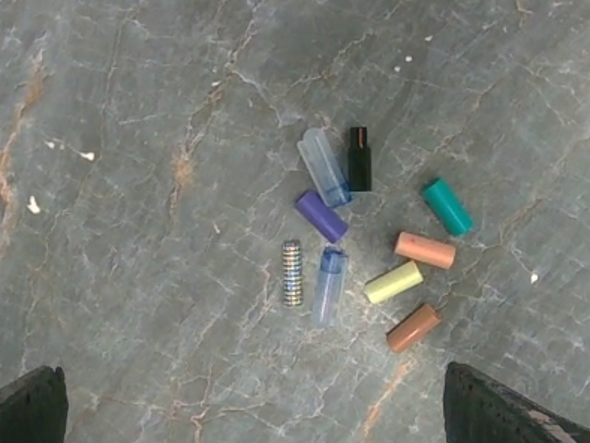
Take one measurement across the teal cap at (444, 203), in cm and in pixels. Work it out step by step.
True span ≈ 3.0 cm
Edge pixels: (431, 184), (465, 232)
Span in pixels = √((465 - 431)² + (232 - 184)²) = 59 px
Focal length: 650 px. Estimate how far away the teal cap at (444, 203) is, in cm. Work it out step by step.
Distance from the camera = focal length × true span / span in pixels = 650 × 3.0 / 59 = 33.1 cm
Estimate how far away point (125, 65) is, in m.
0.359
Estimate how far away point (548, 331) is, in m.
0.349
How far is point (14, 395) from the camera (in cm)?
11.9
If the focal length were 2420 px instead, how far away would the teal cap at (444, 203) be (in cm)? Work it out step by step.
Distance from the camera = focal length × true span / span in pixels = 2420 × 3.0 / 59 = 123.1 cm
